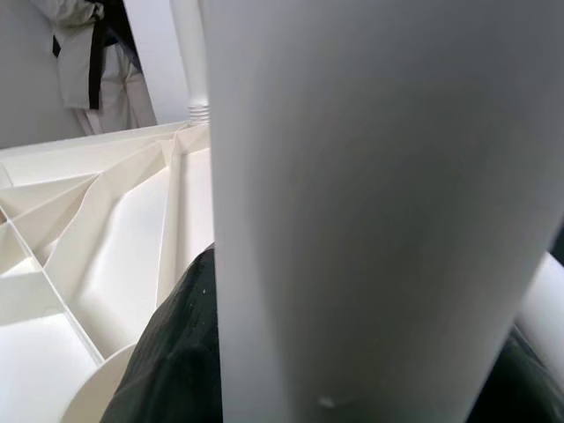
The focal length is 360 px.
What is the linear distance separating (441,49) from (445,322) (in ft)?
0.14

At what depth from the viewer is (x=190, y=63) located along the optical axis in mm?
460

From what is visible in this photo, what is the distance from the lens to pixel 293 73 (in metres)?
0.05

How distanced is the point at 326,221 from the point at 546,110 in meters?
0.03

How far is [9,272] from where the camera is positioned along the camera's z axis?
28.0cm

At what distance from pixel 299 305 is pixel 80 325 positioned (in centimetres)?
20.8

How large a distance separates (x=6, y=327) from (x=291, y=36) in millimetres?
270

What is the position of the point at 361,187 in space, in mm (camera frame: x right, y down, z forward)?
(12, -3, 51)

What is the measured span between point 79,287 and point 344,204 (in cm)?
26.2

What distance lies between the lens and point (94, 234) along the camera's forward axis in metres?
0.32

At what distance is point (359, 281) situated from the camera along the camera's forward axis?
5.6 centimetres

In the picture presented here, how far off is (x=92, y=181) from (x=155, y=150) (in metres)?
0.08

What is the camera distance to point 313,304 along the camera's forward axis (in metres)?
0.06

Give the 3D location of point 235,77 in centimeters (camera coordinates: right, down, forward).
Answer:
(-0.7, -2.0, 5.4)

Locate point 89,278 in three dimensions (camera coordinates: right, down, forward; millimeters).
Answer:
(-144, 53, 265)

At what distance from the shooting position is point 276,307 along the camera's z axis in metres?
0.06

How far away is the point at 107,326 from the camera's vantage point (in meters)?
0.22

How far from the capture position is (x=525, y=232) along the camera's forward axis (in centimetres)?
5.9
